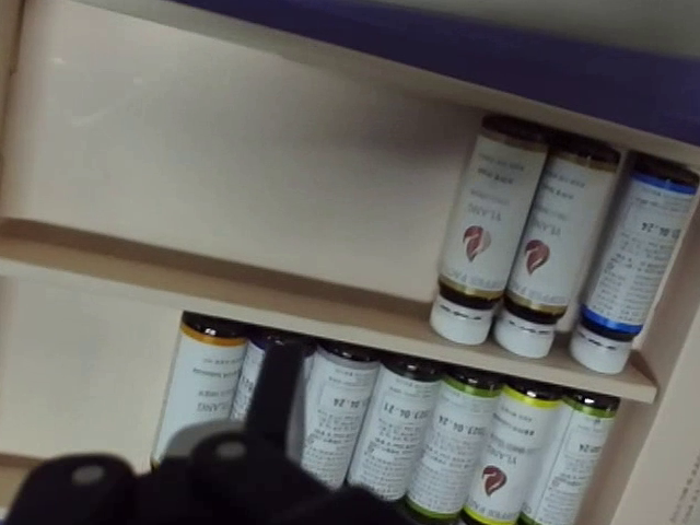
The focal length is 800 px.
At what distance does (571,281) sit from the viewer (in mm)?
278

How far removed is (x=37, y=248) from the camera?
0.265 m

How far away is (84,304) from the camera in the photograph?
0.281 m

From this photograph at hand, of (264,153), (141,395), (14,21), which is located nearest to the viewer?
(14,21)

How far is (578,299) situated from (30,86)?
0.203m

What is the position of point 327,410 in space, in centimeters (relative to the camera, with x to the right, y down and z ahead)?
(-0.8, 5.3, 28.4)

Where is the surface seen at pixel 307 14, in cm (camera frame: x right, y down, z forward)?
(-1.3, -8.0, 26.4)

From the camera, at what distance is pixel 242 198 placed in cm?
27.7

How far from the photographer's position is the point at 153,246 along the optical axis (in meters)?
0.278

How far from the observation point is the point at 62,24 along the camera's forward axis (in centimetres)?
25.3

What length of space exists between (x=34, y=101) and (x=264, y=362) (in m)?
0.158

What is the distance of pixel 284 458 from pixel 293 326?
157 mm

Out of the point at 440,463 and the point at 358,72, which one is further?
the point at 440,463

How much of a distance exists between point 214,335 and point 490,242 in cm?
9.8

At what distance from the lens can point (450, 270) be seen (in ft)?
0.906

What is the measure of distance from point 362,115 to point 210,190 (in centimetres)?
5.7

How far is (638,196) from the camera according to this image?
0.891 feet

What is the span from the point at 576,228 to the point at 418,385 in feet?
0.254

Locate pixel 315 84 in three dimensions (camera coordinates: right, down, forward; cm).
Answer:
(-1.1, -5.9, 26.7)

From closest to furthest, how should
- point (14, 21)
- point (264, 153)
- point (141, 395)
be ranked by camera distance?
point (14, 21) < point (264, 153) < point (141, 395)

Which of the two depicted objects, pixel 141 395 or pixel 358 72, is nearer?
pixel 358 72

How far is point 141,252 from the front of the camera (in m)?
0.278
